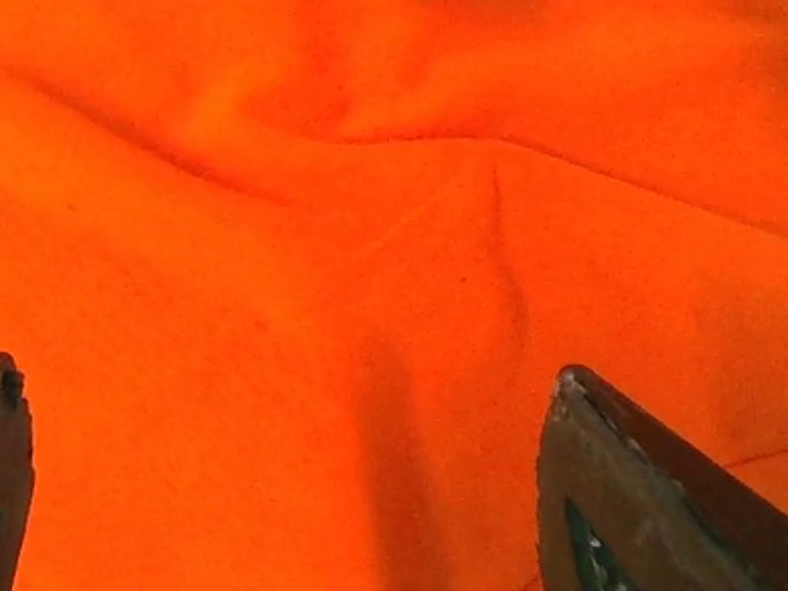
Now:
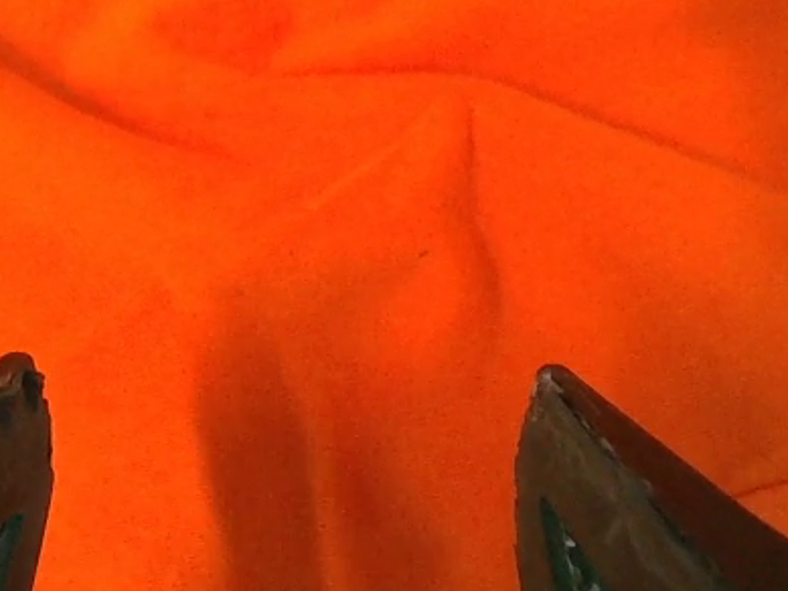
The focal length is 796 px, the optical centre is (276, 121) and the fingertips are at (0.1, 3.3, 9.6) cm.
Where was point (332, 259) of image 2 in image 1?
[391, 286]
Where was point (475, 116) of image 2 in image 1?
[498, 171]
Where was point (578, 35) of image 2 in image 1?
[575, 104]
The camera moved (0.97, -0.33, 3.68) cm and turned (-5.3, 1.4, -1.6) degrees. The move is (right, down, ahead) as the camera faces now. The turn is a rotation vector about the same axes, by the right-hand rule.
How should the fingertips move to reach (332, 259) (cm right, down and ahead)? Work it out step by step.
Match in image 1: (391, 286)
Lens distortion: small
Without the rotation = (391, 286) rotated by (5.3, -1.4, 1.6) degrees = (366, 213)
Parallax in y = 213 − 259 = -46 px
Pixels from centre = 213 − 121 = 92 px
Depth = (focal length × move down − pixels from centre × move ahead) ÷ parallax = (796 × (-0.33) − 92 × 3.68) ÷ (-46) = (-262.68 − 338.56) ÷ (-46) = -601.24 ÷ (-46) = 13.1 cm
Right of the camera = (x − centre x) × depth ÷ focal length = (332 − 276) × 13.1 ÷ 796 = 0.9 cm
Down from the camera = (y − centre y) × depth ÷ focal length = (259 − 121) × 13.1 ÷ 796 = 2.3 cm
Offset = (right, down, depth) − fingertips = (0.9, 2.3, 13.1) − (0.1, 3.3, 9.6) = (0.8, -1.0, 3.5) cm
If I closed now, would that point be between the fingertips? no
